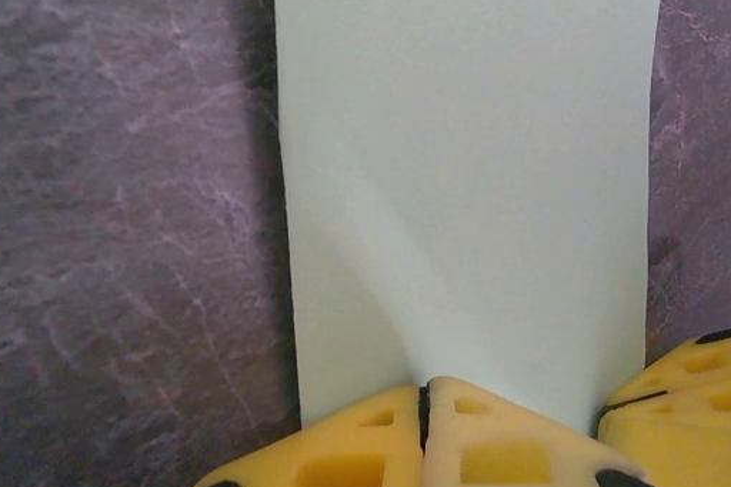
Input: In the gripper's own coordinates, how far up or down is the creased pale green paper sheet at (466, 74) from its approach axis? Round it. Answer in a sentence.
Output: The up/down move of the end effector in its own frame that lines it up with the creased pale green paper sheet at (466, 74) is 0.05 m up.
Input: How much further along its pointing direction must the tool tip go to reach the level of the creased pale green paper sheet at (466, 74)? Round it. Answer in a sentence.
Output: In the pointing direction, the distance still to close between the jaws and the creased pale green paper sheet at (466, 74) is 0.02 m.
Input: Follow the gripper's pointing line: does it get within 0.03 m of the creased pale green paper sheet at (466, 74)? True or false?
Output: False.
